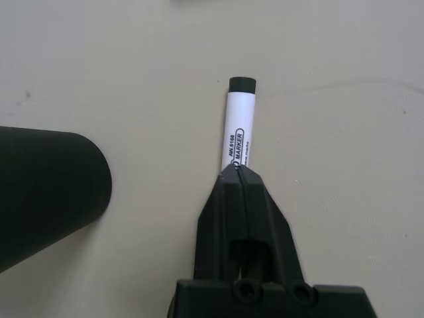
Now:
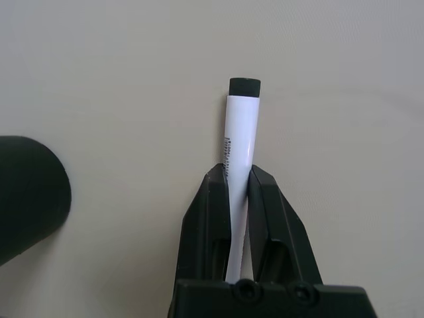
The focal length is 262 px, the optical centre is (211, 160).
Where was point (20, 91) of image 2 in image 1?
[73, 94]
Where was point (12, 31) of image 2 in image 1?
[71, 45]
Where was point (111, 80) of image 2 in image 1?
[151, 84]
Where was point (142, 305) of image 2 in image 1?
[171, 292]
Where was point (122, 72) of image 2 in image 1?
[161, 77]
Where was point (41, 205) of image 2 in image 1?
[88, 191]
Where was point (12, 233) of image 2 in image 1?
[66, 212]
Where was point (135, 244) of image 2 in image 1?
[167, 234]
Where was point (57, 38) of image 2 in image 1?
[107, 49]
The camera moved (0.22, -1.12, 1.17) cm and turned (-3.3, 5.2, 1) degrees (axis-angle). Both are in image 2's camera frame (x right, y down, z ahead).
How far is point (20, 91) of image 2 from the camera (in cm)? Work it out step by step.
Match in image 1: (73, 94)
Lens distortion: small
Corrected for the turn = (73, 94) rotated by (3.3, -5.2, -1) degrees = (37, 76)
Disparity in x = 37 − 20 = 17 px
Pixels from centre = 37 − 211 = -174 px
Depth = (focal length × move right − pixels from centre × move ahead) / disparity = (262 × 0.22 − (-174) × 1.17) / 17 = (57.64 − (-203.58)) / 17 = 261.22 / 17 = 15.4 cm
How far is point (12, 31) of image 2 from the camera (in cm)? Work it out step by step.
Match in image 1: (71, 45)
Lens distortion: small
Corrected for the turn = (71, 45) rotated by (3.3, -5.2, -1) degrees = (32, 22)
Disparity in x = 32 − 12 = 20 px
Pixels from centre = 32 − 211 = -179 px
Depth = (focal length × move right − pixels from centre × move ahead) / disparity = (262 × 0.22 − (-179) × 1.17) / 20 = (57.64 − (-209.43)) / 20 = 267.07 / 20 = 13.4 cm
